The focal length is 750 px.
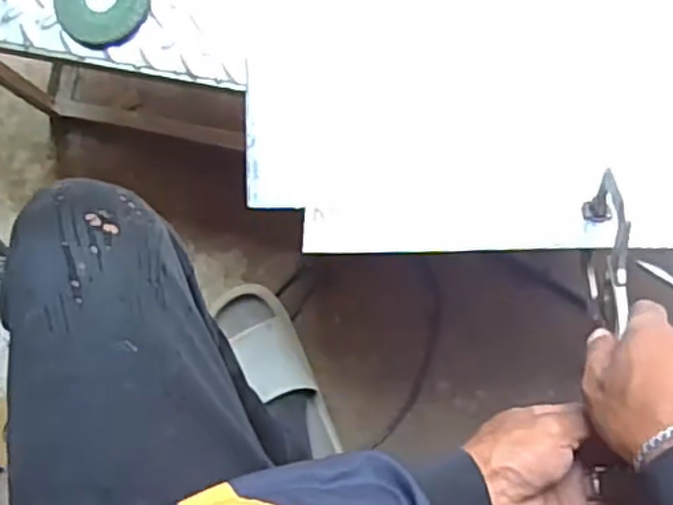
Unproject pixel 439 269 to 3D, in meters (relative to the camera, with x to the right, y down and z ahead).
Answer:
(0.120, 0.020, 0.911)

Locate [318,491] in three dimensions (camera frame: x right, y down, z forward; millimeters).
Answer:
(-11, 132, 416)

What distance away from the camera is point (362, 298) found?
915 millimetres

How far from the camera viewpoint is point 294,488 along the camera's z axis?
416 mm

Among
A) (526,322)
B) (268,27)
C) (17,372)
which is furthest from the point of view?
(526,322)

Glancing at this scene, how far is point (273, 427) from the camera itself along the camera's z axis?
0.71 metres

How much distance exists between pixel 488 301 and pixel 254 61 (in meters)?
0.42

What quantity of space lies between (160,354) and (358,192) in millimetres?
275

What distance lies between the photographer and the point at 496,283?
2.941 feet

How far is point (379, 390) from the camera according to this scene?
913 millimetres

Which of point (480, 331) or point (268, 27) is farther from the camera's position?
point (480, 331)

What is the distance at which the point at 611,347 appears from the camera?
0.48 metres

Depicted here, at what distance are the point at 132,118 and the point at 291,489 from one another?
650 millimetres

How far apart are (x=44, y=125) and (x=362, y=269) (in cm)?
45.5

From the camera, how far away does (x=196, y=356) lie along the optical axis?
1.431 ft

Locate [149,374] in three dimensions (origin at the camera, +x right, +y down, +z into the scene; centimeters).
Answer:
(-10.6, 6.9, 41.7)

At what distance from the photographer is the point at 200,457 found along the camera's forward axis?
16.52 inches

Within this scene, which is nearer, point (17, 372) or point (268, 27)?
point (17, 372)

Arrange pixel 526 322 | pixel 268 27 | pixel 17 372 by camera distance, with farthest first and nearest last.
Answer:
pixel 526 322, pixel 268 27, pixel 17 372

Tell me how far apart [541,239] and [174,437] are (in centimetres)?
35.2

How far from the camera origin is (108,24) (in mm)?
653

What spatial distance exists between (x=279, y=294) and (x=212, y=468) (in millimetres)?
493
